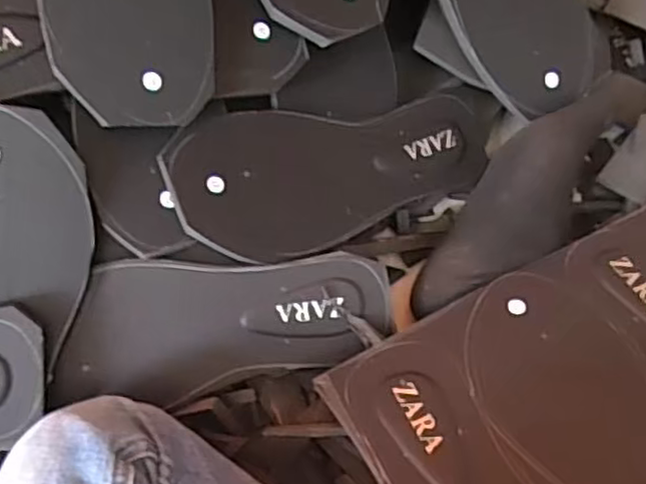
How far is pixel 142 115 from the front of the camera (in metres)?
0.424

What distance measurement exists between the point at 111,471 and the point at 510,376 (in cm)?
23.4

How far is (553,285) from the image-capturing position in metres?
0.449

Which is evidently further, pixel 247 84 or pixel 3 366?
pixel 247 84

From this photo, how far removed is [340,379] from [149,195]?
17.0cm

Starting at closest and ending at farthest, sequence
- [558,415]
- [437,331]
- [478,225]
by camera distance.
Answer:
1. [558,415]
2. [437,331]
3. [478,225]

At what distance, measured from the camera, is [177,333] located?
445 millimetres

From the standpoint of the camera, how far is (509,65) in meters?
0.531

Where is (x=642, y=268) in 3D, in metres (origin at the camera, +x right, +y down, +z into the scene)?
(0.214, 0.018, 0.452)

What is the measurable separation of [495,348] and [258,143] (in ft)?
0.675

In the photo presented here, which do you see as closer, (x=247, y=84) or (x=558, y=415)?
(x=558, y=415)

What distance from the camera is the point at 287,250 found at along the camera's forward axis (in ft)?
1.502

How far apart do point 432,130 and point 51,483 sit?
0.350 m

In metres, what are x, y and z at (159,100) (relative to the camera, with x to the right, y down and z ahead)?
(-0.103, -0.089, 0.427)

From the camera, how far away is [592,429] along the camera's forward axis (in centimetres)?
38.7

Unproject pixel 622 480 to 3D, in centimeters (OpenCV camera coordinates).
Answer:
(16.2, 12.9, 36.5)

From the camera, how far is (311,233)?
0.470 metres

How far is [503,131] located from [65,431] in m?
0.415

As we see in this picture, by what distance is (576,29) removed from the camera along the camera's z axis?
522 millimetres

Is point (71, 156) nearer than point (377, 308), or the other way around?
point (71, 156)

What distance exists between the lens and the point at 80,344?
1.423ft

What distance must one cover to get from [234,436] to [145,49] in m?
0.256

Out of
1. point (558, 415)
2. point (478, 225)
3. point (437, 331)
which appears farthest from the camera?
point (478, 225)
